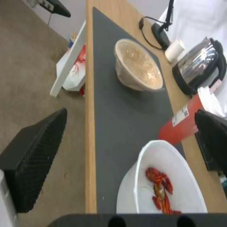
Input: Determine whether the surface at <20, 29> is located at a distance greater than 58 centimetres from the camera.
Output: Yes.
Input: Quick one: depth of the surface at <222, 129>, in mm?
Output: Around 87 millimetres.
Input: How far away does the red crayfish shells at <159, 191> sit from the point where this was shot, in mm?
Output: The depth is 408 millimetres.
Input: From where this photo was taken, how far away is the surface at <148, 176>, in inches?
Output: It's roughly 16 inches from the lens.
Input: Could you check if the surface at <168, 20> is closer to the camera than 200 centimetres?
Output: Yes.
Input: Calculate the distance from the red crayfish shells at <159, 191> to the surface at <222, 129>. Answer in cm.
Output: Straight line: 36 centimetres.
